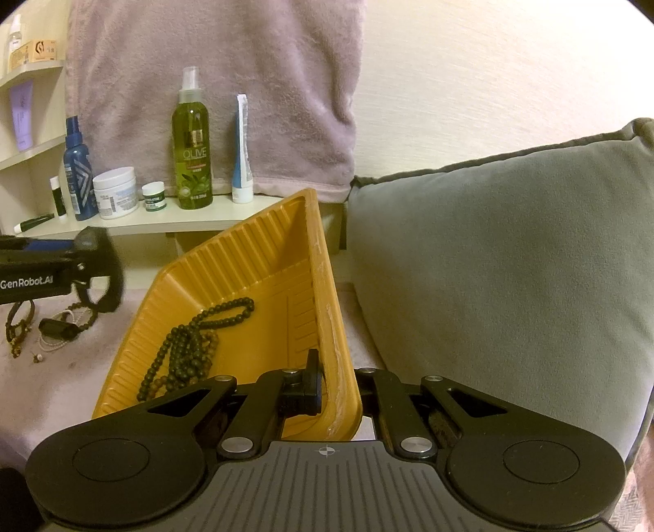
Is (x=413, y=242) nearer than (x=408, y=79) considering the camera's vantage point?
Yes

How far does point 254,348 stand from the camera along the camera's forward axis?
250 millimetres

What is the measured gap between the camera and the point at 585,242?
14.2cm

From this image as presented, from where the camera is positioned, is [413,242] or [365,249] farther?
[365,249]

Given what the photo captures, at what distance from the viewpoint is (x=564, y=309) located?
0.492 ft

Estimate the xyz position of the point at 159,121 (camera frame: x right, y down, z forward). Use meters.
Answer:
(-0.222, -0.211, 0.314)

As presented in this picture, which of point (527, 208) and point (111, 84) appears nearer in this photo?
point (527, 208)

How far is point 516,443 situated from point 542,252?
0.163 meters

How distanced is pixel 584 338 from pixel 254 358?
0.800ft

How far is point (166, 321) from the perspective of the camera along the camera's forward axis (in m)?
0.289

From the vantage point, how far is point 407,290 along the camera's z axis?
257mm

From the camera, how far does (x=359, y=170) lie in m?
0.443

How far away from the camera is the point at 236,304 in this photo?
31.4 centimetres

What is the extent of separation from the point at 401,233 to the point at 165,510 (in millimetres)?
267

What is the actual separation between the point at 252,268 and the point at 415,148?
0.306 meters

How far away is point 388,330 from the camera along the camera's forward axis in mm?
281

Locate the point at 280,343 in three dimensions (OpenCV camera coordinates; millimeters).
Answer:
(-39, 49, 239)

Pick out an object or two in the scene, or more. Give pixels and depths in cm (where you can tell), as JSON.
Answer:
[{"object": "yellow ribbed tray", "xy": [262, 262], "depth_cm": 32.8}, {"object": "pink blanket", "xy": [61, 381]}, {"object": "bead necklace", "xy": [184, 348]}]
